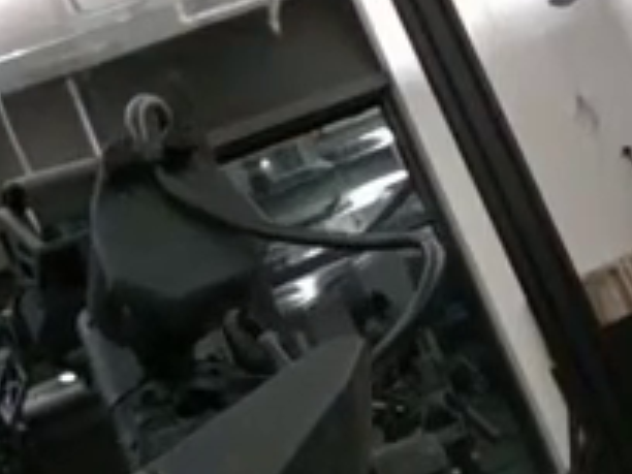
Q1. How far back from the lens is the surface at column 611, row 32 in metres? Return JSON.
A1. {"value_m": 5.07}

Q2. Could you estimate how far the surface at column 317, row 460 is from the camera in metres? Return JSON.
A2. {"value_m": 0.08}

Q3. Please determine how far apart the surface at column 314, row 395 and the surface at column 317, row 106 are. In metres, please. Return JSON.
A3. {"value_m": 5.39}

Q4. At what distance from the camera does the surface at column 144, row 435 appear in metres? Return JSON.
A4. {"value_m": 0.41}

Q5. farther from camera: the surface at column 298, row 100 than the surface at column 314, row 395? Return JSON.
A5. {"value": true}

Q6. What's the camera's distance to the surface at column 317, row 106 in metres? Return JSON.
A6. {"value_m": 5.43}

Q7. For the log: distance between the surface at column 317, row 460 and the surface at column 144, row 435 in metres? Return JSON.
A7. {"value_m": 0.34}

